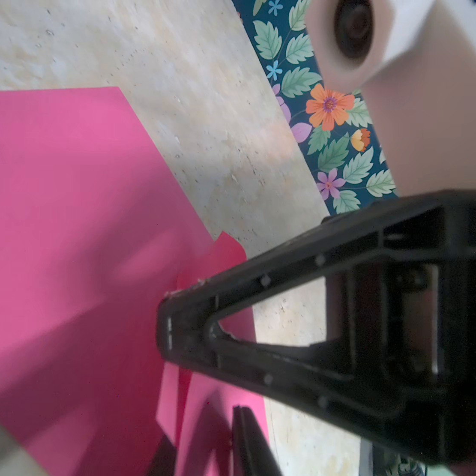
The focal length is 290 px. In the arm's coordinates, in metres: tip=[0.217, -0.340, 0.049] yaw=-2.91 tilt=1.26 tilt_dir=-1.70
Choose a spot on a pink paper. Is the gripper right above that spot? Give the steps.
Pink paper: at (6, 211)
Spot straight below the gripper: (217, 420)
Error right in the picture: about -0.076 m
Error up in the picture: about 0.058 m
Picture right, in the arm's axes = (cos(yaw), sin(yaw)) = (cos(-2.91), sin(-2.91)) = (-0.973, -0.230)
Picture up, in the arm's axes = (-sin(yaw), cos(yaw)) = (0.230, -0.973)
Move = error right * picture right + error up * picture up = -0.076 * (-0.973, -0.230) + 0.058 * (0.230, -0.973) = (0.087, -0.039) m
Goal = tip + move = (0.217, -0.340) + (0.087, -0.039) = (0.304, -0.379) m
Length of the move = sqrt(0.087^2 + (-0.039)^2) = 0.095 m
Lined up (within 0.02 m)? 0.095 >= 0.02, so no
